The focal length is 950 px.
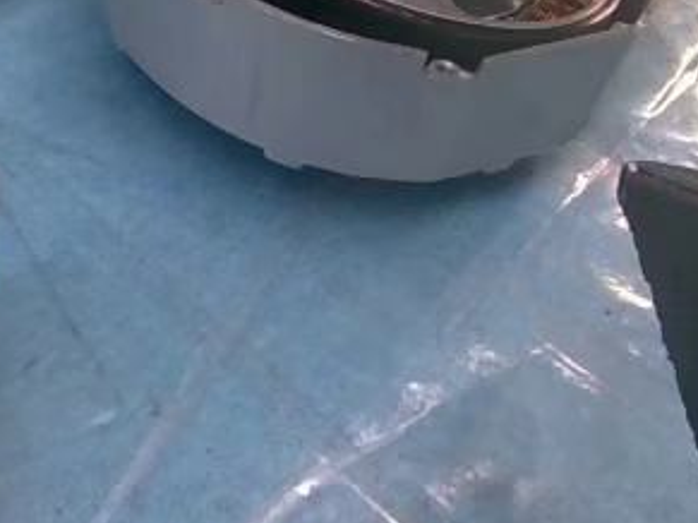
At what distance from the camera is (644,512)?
139mm

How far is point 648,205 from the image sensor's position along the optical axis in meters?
0.10

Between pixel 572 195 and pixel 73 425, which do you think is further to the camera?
pixel 572 195

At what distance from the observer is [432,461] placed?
0.13 metres

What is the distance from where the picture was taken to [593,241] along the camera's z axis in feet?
0.56

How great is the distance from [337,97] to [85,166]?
0.135ft

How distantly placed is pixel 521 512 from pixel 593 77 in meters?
0.06

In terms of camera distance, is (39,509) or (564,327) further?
(564,327)

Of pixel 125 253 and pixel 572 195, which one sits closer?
pixel 125 253

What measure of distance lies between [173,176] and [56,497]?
53 mm

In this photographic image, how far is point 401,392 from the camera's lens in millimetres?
140

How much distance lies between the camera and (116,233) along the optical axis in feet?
0.45

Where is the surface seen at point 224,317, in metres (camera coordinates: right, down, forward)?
(-0.017, 0.008, 0.134)

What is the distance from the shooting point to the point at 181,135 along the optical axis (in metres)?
0.15

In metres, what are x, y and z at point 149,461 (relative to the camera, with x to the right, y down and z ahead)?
(-0.025, 0.025, 0.121)

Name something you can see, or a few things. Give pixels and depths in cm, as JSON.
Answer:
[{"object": "housing", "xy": [363, 77], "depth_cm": 12.8}]

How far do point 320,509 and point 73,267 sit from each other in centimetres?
4.6

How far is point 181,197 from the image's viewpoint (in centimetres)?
14.4
